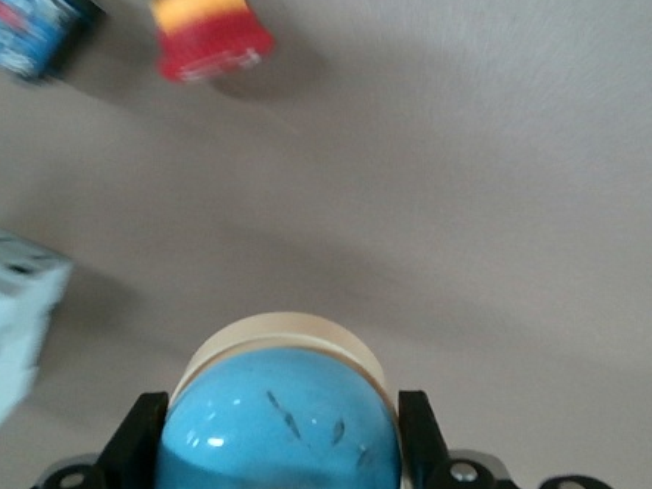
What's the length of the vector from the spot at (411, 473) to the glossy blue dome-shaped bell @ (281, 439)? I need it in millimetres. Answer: 33 millimetres
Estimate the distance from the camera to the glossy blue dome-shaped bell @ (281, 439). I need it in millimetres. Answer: 121 millimetres
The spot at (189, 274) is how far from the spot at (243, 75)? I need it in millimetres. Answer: 83 millimetres
